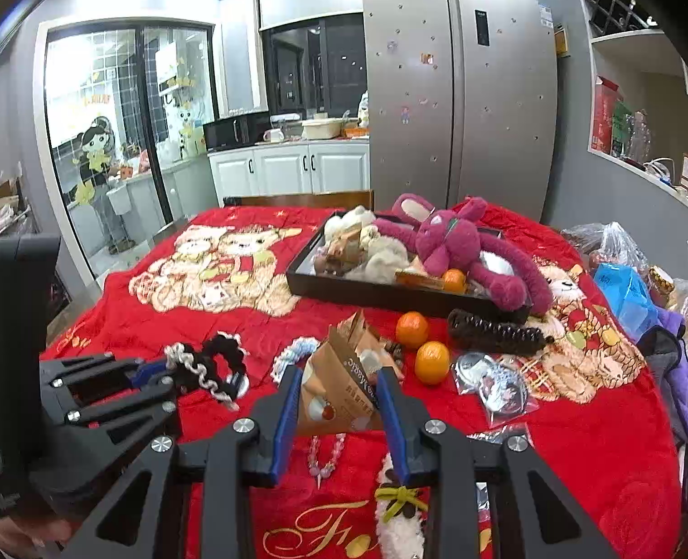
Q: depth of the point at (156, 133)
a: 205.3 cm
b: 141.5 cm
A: b
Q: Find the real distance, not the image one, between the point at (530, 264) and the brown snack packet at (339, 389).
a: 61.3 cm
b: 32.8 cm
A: b
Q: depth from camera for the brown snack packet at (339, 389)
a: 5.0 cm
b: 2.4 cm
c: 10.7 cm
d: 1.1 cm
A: c
